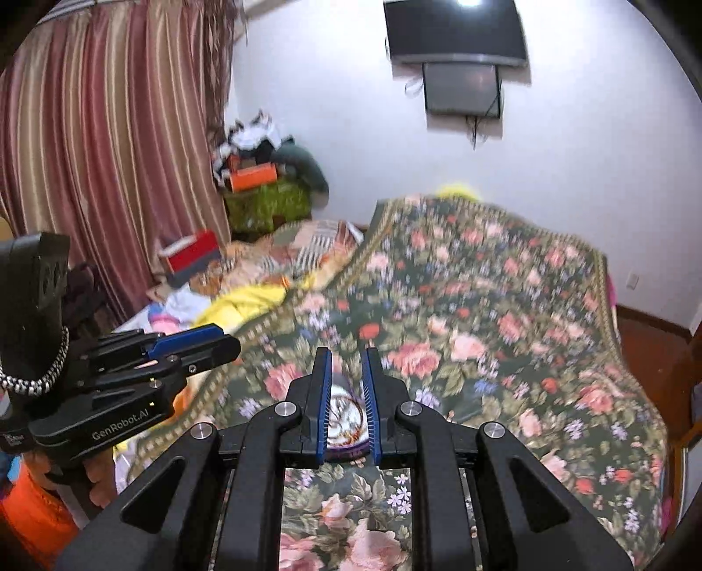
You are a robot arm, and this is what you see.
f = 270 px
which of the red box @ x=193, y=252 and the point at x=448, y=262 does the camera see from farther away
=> red box @ x=193, y=252
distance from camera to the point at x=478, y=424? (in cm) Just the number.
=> 23.6
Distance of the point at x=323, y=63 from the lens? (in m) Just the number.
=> 1.284
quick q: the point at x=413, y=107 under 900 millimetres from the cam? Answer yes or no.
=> No.
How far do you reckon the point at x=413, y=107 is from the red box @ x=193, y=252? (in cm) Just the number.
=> 138.0
